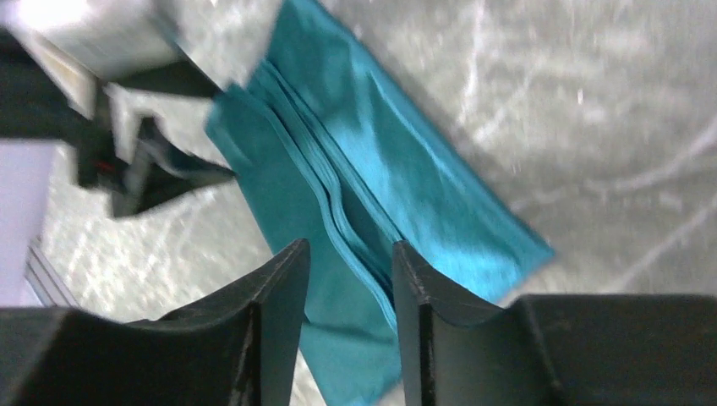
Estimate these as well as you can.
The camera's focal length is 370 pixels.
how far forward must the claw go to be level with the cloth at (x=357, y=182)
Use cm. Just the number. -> 8.7
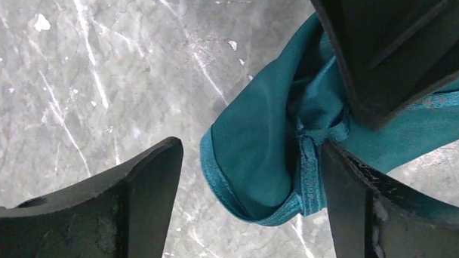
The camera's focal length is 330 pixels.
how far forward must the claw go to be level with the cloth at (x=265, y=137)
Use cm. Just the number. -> 0.6
